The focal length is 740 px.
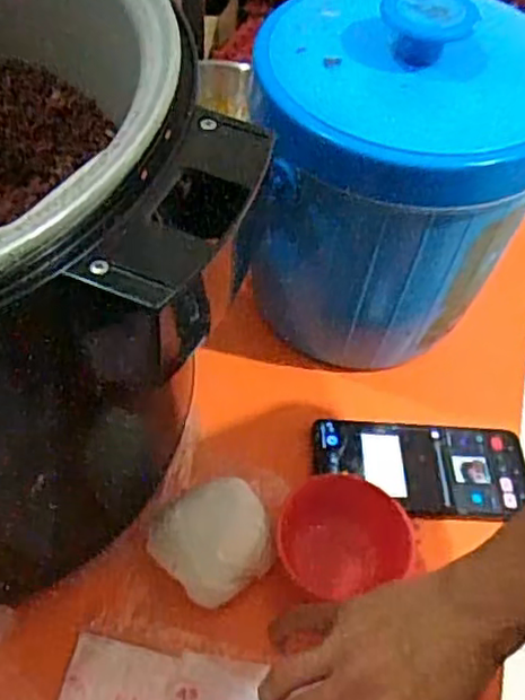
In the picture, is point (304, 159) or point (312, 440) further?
point (312, 440)

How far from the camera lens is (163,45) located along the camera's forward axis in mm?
356

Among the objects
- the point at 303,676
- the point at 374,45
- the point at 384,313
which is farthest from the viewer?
the point at 384,313

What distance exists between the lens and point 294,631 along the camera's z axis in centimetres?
46.9

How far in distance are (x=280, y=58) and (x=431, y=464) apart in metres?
0.326

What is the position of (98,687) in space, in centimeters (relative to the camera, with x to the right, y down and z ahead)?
(-10.7, 21.9, 48.6)

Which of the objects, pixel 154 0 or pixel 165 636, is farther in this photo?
pixel 165 636

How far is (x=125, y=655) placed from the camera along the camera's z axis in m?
0.498

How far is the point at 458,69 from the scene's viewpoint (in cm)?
48.8

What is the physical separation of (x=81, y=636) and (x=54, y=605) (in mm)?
27

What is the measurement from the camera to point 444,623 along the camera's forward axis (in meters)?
0.423

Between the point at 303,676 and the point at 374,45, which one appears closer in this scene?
the point at 303,676

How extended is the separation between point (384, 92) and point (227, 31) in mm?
1732

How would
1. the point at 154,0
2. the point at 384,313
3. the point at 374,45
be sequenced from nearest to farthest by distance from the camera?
1. the point at 154,0
2. the point at 374,45
3. the point at 384,313

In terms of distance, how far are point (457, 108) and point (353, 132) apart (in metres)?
0.070

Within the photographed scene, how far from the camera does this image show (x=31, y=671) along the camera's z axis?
0.479 m

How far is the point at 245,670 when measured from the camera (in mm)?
485

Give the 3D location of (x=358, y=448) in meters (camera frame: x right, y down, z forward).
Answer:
(0.074, 0.077, 0.603)

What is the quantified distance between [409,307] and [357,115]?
0.538 feet

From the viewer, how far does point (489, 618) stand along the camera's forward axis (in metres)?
0.420

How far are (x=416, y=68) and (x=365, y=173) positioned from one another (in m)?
0.088

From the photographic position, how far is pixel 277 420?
0.613 m

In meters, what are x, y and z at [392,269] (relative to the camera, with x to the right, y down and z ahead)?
(0.091, -0.058, 0.539)
